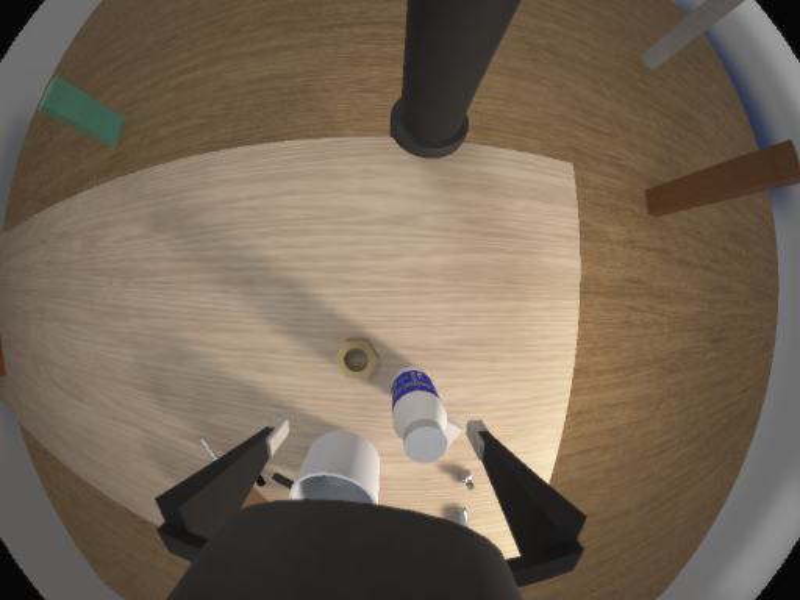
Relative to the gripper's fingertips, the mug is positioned 4.0 centimetres left, 8.4 centimetres down and 9.1 centimetres forward.
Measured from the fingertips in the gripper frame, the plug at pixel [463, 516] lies 10.0 centimetres right, 21.6 centimetres down and 14.1 centimetres forward.
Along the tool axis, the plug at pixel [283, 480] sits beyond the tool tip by 14.6 centimetres.
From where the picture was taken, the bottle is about 19.7 centimetres away.
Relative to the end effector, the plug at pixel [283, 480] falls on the left.
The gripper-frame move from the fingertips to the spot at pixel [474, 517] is 12.2 centimetres right, 24.0 centimetres down and 15.8 centimetres forward.
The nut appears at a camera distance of 29.3 centimetres.
